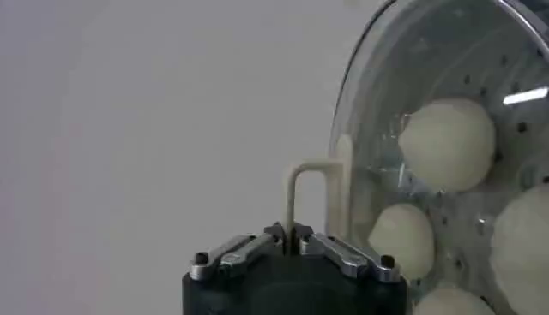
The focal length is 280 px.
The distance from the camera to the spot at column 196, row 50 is 50.1 cm.
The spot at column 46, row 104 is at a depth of 48.5 cm.
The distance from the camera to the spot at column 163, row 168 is 53.0 cm.
